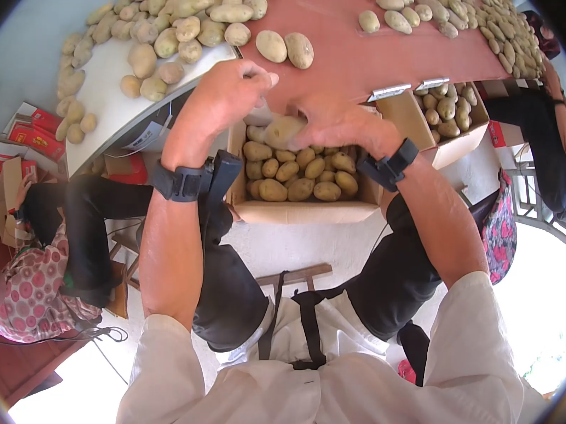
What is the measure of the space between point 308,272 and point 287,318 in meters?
0.380

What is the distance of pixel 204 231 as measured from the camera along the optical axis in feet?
0.908

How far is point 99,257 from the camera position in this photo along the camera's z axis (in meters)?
0.512

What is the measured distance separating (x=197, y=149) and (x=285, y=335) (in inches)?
14.04

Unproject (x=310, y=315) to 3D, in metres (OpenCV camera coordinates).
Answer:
(0.056, 0.204, 0.392)

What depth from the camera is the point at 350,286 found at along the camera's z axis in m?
0.428

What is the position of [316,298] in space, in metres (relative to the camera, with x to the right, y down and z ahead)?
(0.074, 0.189, 0.445)

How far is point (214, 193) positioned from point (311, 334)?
0.306 m

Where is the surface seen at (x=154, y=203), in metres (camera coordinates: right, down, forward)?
(-0.130, -0.009, 0.193)

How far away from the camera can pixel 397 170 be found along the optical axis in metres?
0.236

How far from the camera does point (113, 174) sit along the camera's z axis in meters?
0.555

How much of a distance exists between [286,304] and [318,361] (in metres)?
0.157

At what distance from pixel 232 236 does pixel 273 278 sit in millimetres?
222

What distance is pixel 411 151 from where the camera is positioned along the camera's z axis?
21.3 cm

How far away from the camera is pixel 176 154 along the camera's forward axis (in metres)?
0.174

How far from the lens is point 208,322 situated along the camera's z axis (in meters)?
0.330

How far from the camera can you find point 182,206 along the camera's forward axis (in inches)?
8.08
